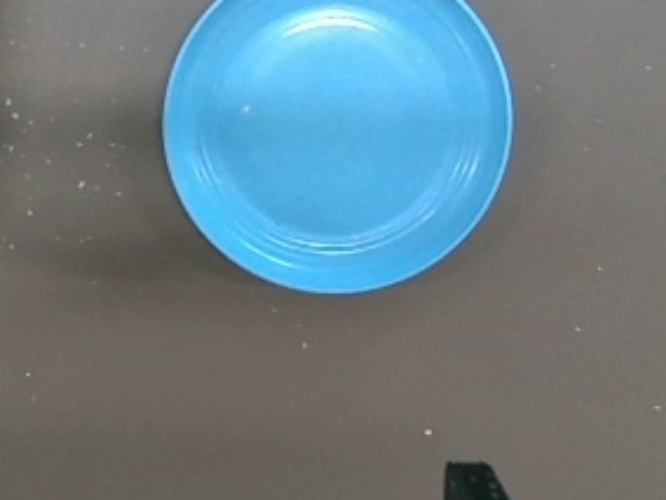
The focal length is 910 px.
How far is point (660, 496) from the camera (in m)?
0.588
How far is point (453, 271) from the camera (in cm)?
55.9
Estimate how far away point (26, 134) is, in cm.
54.0
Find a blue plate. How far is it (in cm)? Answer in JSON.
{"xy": [338, 104], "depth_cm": 53.1}
